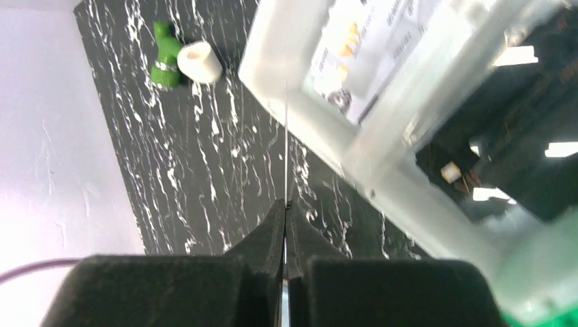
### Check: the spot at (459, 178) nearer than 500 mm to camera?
yes

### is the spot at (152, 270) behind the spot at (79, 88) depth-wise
no

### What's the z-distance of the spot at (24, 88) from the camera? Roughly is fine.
approx. 586 mm

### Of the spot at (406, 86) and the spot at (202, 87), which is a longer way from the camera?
the spot at (202, 87)

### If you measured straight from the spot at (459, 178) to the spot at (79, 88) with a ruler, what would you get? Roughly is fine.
approx. 761 mm

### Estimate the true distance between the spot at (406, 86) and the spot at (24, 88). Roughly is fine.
approx. 740 mm

